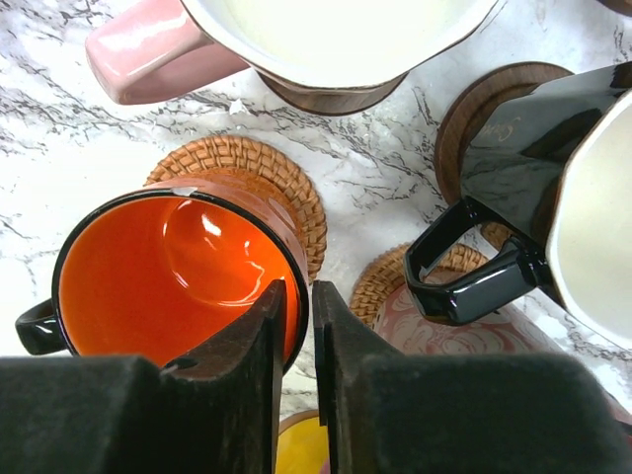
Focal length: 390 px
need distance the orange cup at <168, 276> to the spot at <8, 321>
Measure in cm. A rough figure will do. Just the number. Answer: 13
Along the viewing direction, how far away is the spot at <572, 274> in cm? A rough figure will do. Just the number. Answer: 11
